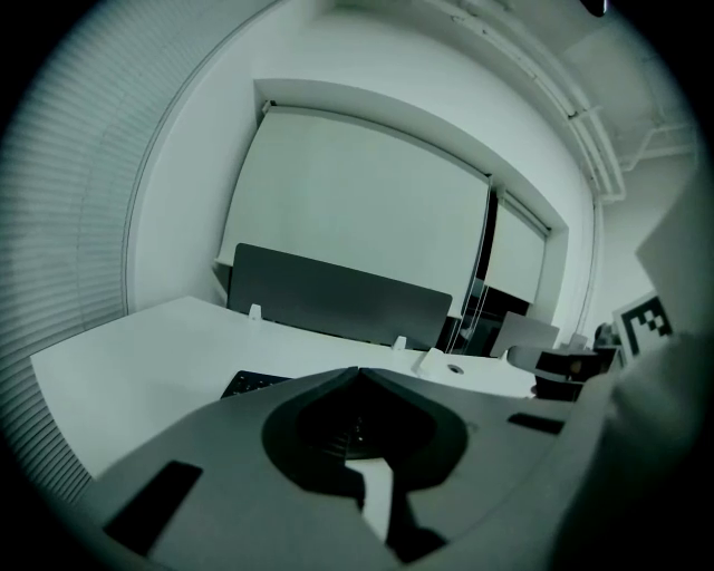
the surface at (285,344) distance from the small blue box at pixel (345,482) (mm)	no small blue box in this image
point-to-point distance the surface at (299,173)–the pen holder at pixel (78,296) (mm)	no pen holder in this image
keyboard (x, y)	(254,383)
